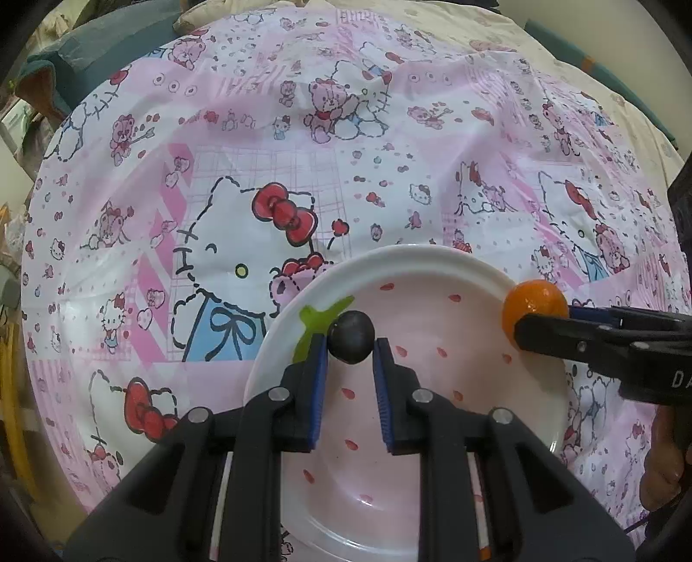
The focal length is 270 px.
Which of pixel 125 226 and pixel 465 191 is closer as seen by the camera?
pixel 125 226

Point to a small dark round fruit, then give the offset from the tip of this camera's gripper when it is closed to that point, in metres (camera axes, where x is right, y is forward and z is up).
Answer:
(351, 336), offset (0.002, -0.014, 0.008)

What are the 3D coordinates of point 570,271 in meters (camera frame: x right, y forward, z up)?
(0.202, 0.180, 0.005)

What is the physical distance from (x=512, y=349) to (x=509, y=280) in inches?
1.89

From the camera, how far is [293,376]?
0.091 m

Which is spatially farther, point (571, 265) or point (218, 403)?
point (571, 265)

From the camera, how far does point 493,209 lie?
0.667 ft

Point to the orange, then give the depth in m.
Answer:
(534, 307), 0.113 m

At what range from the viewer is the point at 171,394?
11.3 cm

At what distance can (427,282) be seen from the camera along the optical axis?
162 mm

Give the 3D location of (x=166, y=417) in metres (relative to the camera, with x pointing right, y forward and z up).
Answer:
(-0.100, 0.106, -0.078)

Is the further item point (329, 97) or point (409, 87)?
point (409, 87)

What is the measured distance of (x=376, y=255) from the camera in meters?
0.153

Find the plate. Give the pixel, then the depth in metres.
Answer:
[433,264], 0.160 metres

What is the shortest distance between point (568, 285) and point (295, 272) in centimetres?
22.6

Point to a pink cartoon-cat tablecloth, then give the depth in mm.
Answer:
(260, 173), 187 mm

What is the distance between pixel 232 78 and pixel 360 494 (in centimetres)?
40.6

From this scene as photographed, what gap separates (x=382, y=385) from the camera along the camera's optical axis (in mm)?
91

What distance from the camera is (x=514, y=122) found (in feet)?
0.812

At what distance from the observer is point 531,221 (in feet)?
0.665

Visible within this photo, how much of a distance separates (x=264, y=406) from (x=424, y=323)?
11.7 centimetres
